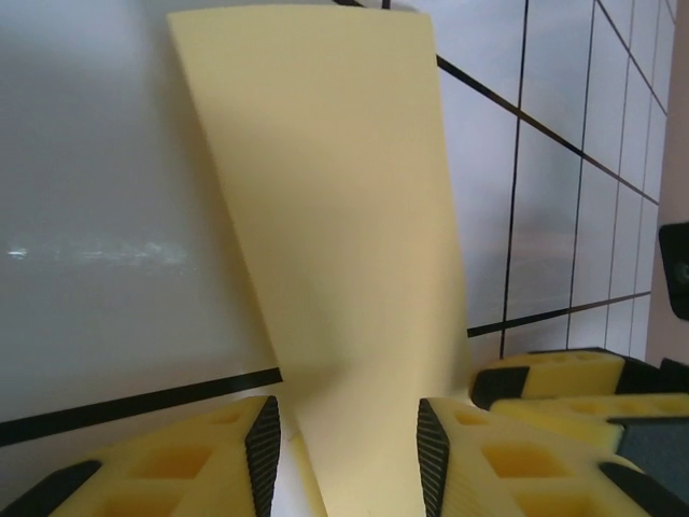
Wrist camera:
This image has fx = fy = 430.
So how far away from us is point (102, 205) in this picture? 3.0 in
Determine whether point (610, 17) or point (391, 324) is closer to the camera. Point (391, 324)
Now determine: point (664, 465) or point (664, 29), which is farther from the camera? Point (664, 29)
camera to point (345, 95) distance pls 4.6 in
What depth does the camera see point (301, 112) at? 4.2 in
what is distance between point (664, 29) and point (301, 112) 20.1 in
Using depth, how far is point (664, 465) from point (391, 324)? 3.3 in
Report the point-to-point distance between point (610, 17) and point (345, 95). 11.3 in
